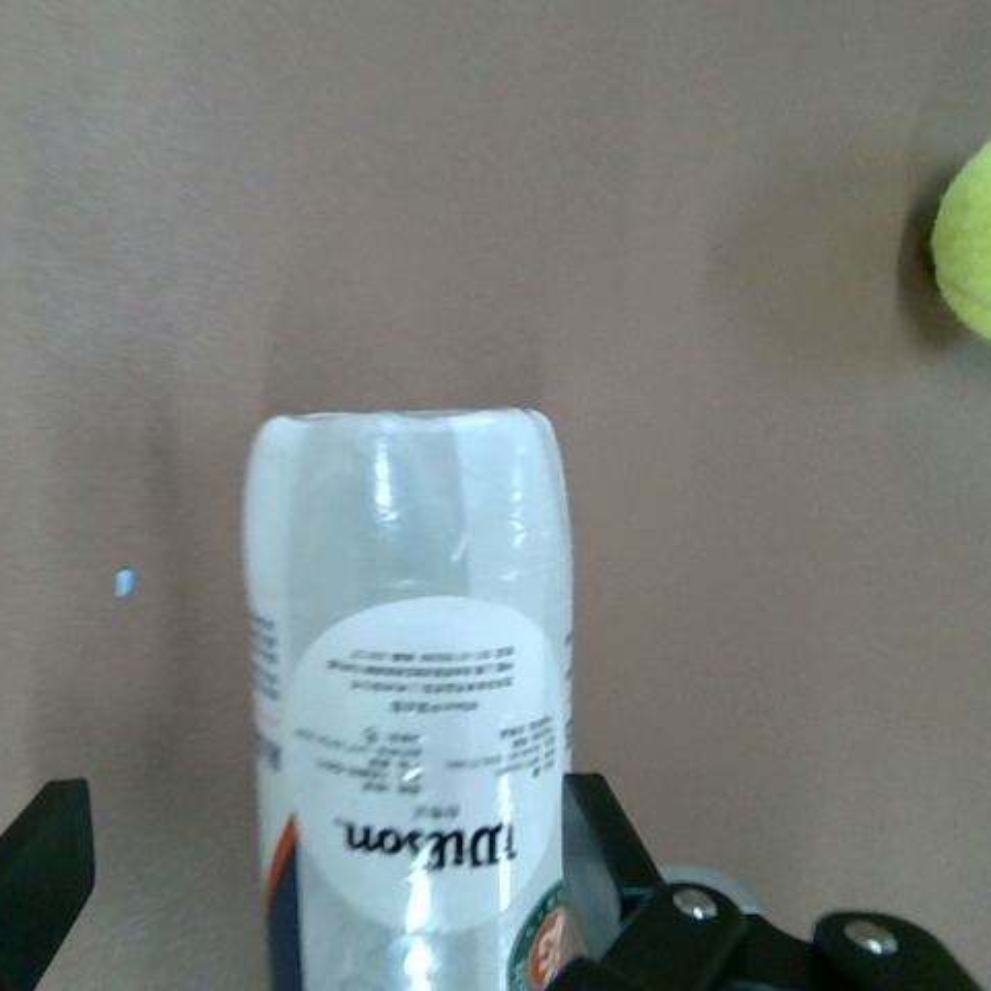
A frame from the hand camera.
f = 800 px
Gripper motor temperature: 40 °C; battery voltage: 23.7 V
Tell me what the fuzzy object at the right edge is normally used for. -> Playing tennis
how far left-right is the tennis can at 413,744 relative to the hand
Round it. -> right 2 cm
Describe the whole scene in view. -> A clear plastic container with a round white Wilson label, which appears upside down, is near the dark fingers of a gripper. Part of a fuzzy yellow-green ball shows at the right edge, and a tiny light blue speck is on the left. The background is a plain brownish surface.
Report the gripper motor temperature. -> The gripper motor temperature is 40 °C.
